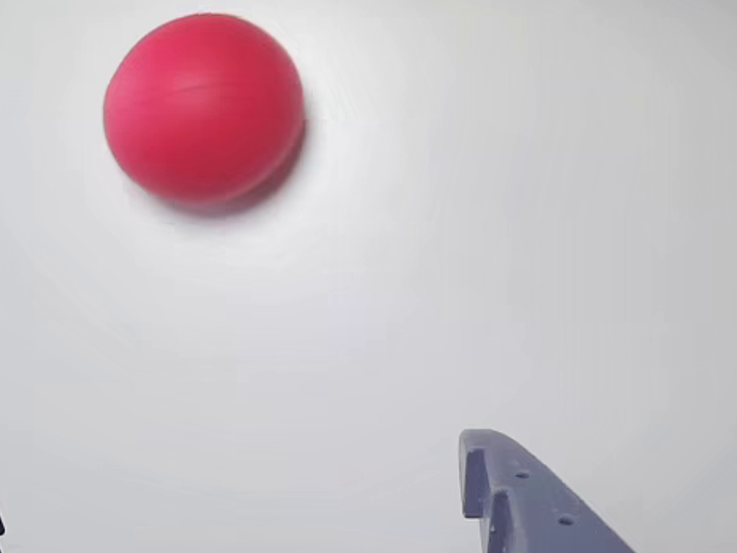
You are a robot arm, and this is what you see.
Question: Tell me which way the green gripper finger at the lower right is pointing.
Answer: The gripper finger is grey-blue rather than green, and it points up and to the left.

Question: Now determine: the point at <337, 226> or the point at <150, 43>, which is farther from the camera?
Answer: The point at <337, 226>

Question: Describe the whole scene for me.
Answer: A smooth, round, pinkish-red object that looks like a ball rests on a plain white surface towards the upper left. A grey-blue gripper finger with small holes reaches in from the lower right, and a bit of something dark shows at the lower left edge. The rest of the surface is empty.

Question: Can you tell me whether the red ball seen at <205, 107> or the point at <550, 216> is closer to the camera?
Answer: The red ball seen at <205, 107>

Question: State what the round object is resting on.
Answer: The round object is resting on a plain white surface.

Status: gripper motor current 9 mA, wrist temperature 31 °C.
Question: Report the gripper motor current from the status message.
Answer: 9 mA

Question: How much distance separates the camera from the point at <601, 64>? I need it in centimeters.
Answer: About 28.4 cm

